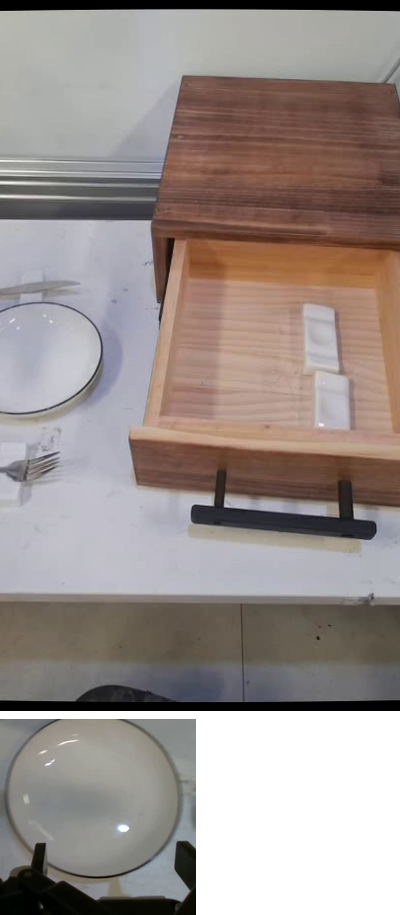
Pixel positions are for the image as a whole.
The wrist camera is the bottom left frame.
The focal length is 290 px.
I'm curious how wide the plate at <95, 792> is. 0.189 m
distance from camera to the plate at <95, 792>? 0.338 m
